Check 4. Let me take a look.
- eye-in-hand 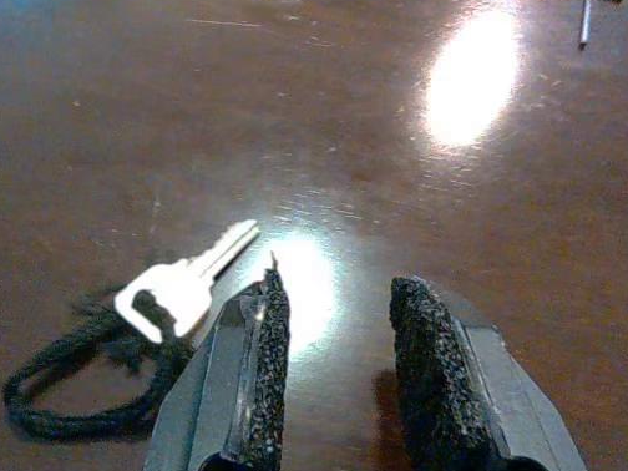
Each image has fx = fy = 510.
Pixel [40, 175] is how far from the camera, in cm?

About 17.0 centimeters.

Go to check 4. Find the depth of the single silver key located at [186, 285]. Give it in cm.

About 14.5 centimeters.

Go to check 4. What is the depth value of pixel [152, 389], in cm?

About 12.6 centimeters.

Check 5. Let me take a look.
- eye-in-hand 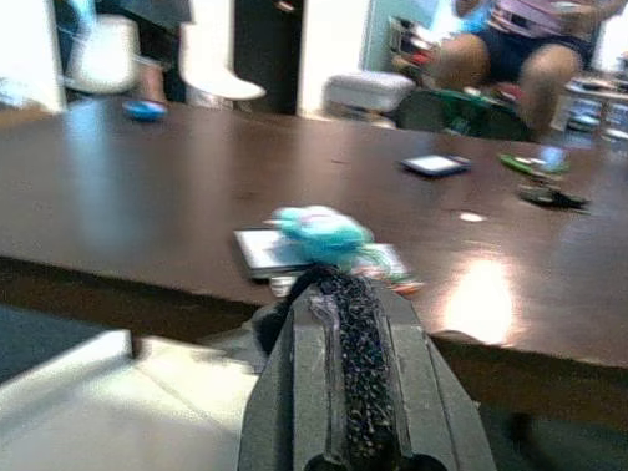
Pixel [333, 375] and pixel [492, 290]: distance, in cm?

About 39.8 centimeters.

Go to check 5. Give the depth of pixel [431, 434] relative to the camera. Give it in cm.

About 7.0 centimeters.

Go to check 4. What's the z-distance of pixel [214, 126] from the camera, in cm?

About 19.1 centimeters.

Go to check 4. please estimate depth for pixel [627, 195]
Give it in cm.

About 17.9 centimeters.

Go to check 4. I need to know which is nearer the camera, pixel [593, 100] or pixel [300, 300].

Pixel [300, 300].

